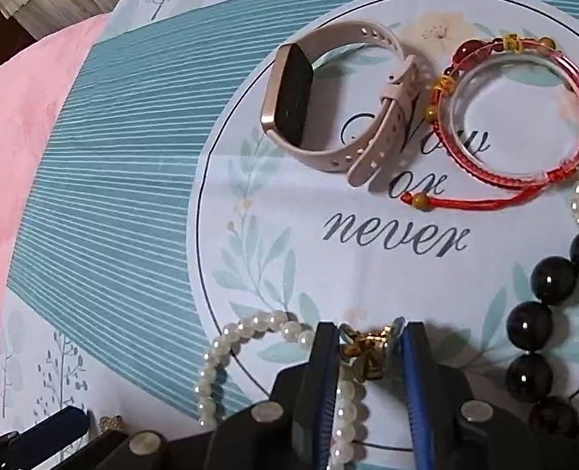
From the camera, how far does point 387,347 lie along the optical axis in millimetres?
126

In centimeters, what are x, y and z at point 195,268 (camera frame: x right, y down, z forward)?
(-4.3, 1.5, 17.9)

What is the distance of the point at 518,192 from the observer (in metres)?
0.119

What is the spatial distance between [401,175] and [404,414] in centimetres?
8.4

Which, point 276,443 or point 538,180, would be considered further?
point 538,180

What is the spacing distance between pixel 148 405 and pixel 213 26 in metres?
0.217

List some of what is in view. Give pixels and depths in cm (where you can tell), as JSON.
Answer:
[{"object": "pearl bracelet", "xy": [236, 336]}, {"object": "gold charm", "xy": [365, 352], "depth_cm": 12.6}, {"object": "watch", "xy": [302, 99], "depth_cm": 16.3}]

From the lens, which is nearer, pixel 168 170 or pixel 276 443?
pixel 276 443

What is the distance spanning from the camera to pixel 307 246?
15.3cm

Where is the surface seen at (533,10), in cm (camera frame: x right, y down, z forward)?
(9.9, -9.8, 12.9)

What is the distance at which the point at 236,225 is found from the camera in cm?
17.3

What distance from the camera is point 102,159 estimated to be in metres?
0.246

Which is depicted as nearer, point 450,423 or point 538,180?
point 450,423

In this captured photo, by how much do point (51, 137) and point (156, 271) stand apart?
0.218 metres

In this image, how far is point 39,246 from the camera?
0.886 ft

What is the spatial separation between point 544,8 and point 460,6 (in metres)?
0.038

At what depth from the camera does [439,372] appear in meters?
0.091

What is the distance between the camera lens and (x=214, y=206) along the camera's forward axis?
182 millimetres
